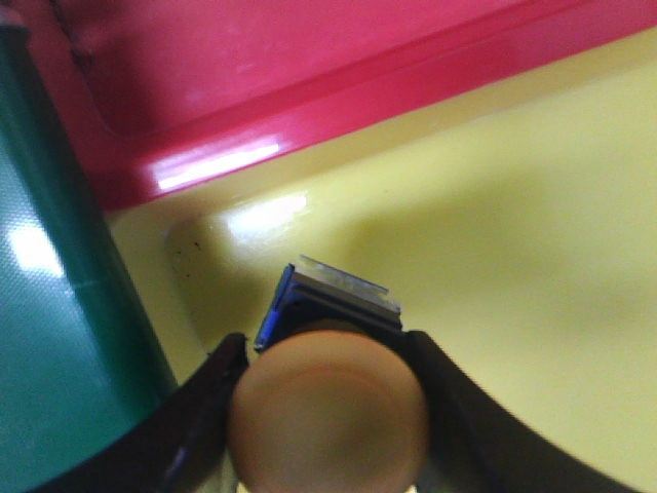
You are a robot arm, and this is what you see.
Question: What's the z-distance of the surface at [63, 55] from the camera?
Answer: about 18.0 centimetres

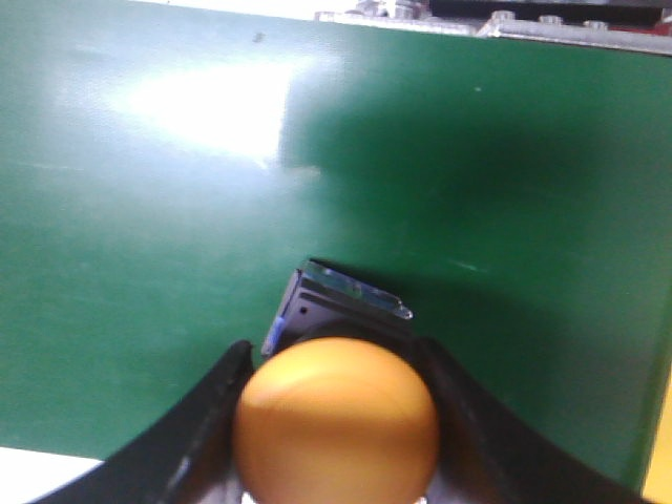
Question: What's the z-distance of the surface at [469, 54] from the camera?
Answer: about 15.2 centimetres

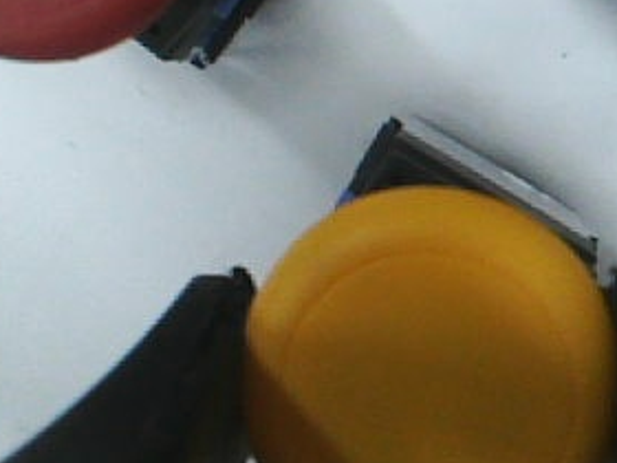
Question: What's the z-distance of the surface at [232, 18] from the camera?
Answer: about 16.8 centimetres

